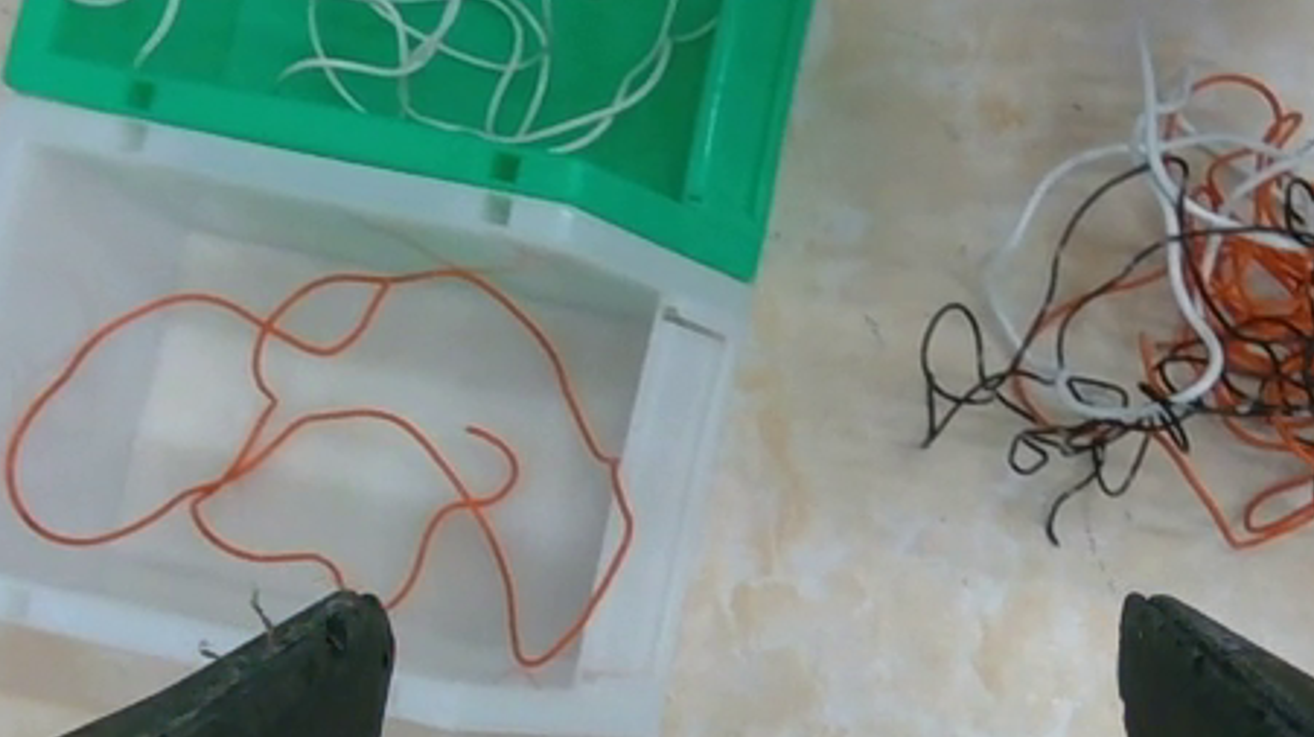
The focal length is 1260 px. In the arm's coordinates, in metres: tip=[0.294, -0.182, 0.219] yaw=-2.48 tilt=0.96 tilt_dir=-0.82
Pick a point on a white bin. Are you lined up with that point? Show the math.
White bin: pixel (132, 214)
Spot straight below the gripper: (843, 600)
Error right in the image: about -0.186 m
Error up in the image: about 0.103 m
Image right, in the arm's axes = (cos(yaw), sin(yaw)) = (cos(-2.48), sin(-2.48)) = (-0.789, -0.614)
Image up, in the arm's axes = (-sin(yaw), cos(yaw)) = (0.614, -0.789)
Move = error right * image right + error up * image up = -0.186 * (-0.789, -0.614) + 0.103 * (0.614, -0.789) = (0.210, 0.033) m
Target = tip + move = (0.294, -0.182) + (0.210, 0.033) = (0.504, -0.149) m
Length of the move = sqrt(0.210^2 + 0.033^2) = 0.213 m
Lined up (within 0.02 m)? 0.213 >= 0.02, so no
